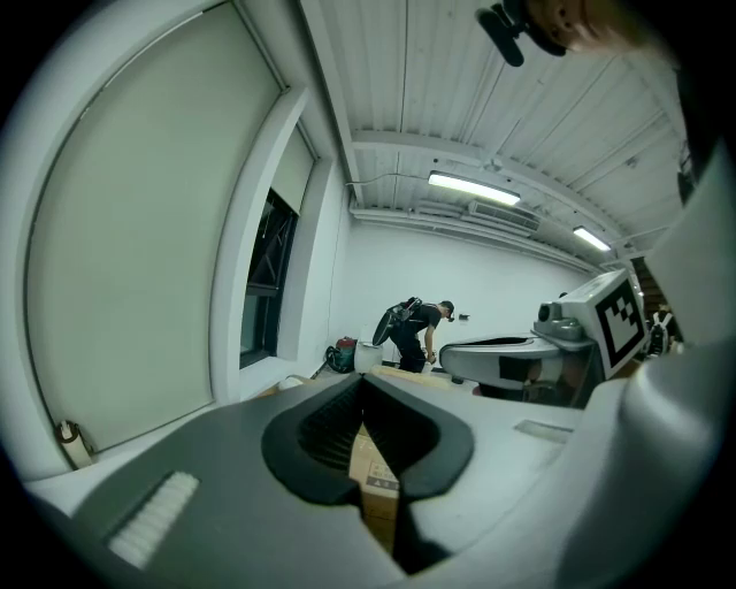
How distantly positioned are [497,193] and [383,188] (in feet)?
5.59

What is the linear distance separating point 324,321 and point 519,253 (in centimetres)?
403.9

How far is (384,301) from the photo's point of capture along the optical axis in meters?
3.03

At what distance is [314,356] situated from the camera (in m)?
2.07

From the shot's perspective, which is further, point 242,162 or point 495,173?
point 495,173

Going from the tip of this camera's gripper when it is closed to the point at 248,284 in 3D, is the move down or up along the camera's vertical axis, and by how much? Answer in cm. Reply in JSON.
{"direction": "up", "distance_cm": 11.0}

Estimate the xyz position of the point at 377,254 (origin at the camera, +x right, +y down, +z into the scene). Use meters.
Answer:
(0.227, -0.676, 3.088)

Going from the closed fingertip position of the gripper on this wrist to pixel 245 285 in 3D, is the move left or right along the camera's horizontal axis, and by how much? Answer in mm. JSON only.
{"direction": "left", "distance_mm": 641}

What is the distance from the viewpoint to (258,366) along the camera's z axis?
1.29m

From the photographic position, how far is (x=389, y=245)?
3085 mm

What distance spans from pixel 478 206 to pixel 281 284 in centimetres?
297.2

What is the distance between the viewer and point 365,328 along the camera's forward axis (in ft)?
8.80

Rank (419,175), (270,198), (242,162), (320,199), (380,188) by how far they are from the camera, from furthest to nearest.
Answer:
(380,188)
(419,175)
(320,199)
(270,198)
(242,162)

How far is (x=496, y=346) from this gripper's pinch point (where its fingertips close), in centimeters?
10.5

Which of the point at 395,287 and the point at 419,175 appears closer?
the point at 419,175

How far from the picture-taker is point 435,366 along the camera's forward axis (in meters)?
2.72

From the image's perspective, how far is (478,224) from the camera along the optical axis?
2530 mm

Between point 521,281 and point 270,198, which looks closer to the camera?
point 270,198

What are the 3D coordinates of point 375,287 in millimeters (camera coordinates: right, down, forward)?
(182, -89, 3058)

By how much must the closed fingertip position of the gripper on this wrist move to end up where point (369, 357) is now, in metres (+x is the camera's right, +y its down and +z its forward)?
(0.057, 0.895, 2.311)

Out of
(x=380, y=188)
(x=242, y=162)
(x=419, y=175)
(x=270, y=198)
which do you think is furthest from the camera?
(x=380, y=188)

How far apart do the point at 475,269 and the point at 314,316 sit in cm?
295.7

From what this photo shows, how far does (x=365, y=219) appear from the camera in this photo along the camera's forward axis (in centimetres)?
302.3

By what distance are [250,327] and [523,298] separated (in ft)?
15.19

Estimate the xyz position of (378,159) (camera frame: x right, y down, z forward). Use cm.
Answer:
(18.3, -177.3, 197.5)

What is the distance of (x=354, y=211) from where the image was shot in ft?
8.89

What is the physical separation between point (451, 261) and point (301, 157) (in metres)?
2.85
